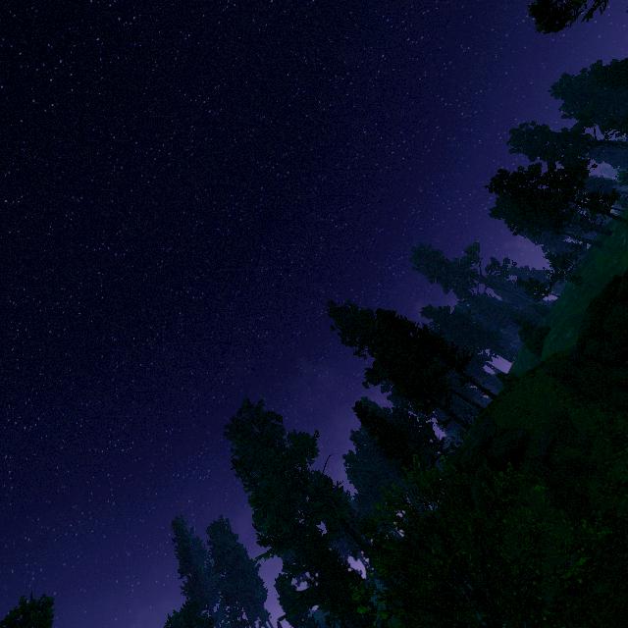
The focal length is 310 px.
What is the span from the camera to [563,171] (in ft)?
147

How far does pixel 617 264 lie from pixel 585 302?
7.95m

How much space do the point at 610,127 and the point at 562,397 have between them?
271 ft

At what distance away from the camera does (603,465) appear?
18281 millimetres

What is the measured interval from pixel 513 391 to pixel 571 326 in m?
41.9

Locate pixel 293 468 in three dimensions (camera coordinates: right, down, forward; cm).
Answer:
(-465, 3571, 7256)

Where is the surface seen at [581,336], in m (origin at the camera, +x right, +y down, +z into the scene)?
(19.39, 1.60, 22.77)

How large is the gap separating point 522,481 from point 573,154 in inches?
3400

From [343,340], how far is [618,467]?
54.2m

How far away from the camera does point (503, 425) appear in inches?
1024

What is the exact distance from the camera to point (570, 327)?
56781mm

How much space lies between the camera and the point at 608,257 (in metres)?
58.1

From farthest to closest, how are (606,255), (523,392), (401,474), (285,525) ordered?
(401,474) → (285,525) → (606,255) → (523,392)

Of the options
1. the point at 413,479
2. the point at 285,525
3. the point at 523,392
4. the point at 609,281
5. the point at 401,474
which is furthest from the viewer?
the point at 401,474

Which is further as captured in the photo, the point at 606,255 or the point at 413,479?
the point at 606,255

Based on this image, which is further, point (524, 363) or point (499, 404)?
point (524, 363)

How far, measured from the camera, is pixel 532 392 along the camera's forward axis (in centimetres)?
2491

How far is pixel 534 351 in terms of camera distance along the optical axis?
67438 millimetres

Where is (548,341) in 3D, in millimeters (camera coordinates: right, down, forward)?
(45697, 5461, 61312)

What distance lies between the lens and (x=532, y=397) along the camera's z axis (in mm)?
24625

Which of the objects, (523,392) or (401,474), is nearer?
(523,392)

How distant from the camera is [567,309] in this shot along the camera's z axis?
2517 inches

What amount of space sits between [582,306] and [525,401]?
1881 inches
